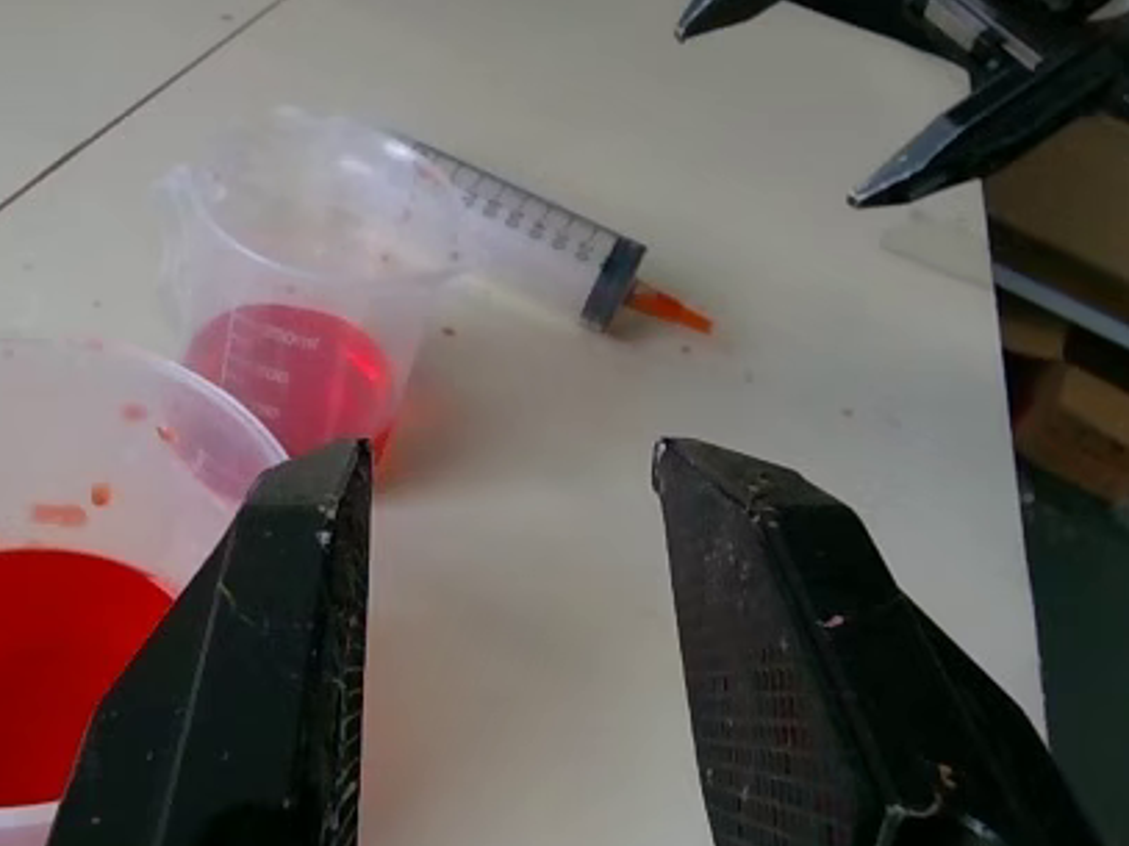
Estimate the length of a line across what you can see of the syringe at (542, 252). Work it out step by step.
Physical span ≈ 3.5 cm
Endpoints: (524, 293), (564, 208)
Span in pixels = √((564 - 524)² + (293 - 208)²) = 94 px
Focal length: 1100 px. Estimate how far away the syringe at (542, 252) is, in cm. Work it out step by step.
Depth = focal length × physical span / span in pixels = 1100 × 3.5 / 94 = 41.0 cm
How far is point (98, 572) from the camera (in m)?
0.233
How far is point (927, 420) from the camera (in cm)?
42.9
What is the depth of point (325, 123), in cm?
31.8
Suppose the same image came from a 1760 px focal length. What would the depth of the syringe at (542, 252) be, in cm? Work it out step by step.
Depth = focal length × physical span / span in pixels = 1760 × 3.5 / 94 = 65.5 cm
